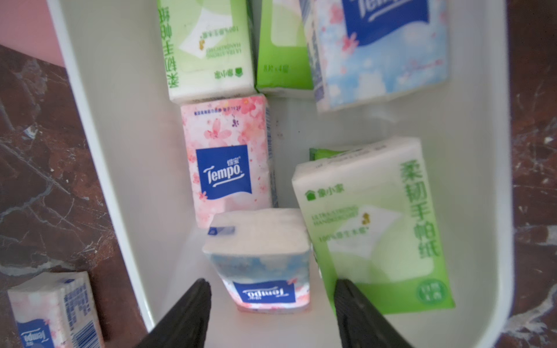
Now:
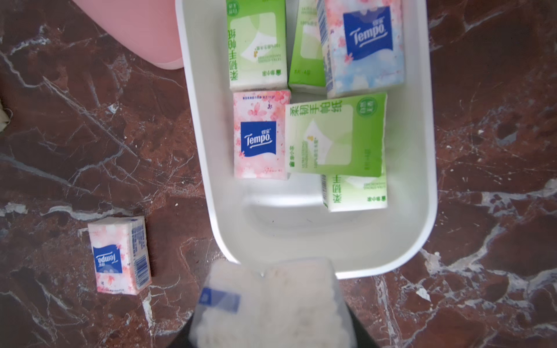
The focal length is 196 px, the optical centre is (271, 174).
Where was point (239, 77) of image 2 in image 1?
[181, 83]
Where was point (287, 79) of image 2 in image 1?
[254, 81]
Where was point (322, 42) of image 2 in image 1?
[304, 17]
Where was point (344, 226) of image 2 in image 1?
hidden
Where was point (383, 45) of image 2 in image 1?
[412, 14]
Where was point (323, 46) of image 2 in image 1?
[306, 25]
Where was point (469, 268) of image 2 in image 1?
[526, 328]
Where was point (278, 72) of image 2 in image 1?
[238, 72]
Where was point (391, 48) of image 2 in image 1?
[425, 19]
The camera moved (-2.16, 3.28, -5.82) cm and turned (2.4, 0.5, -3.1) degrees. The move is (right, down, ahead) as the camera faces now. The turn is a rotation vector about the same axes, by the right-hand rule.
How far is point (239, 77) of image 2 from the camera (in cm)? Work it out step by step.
Match in image 1: (181, 83)
Lens distortion: small, but non-square pixels can throw off triangulation
Depth: about 17.2 cm
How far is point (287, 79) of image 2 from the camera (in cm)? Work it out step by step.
Match in image 1: (254, 81)
Lens distortion: small, but non-square pixels can throw off triangulation
Depth: about 17.0 cm
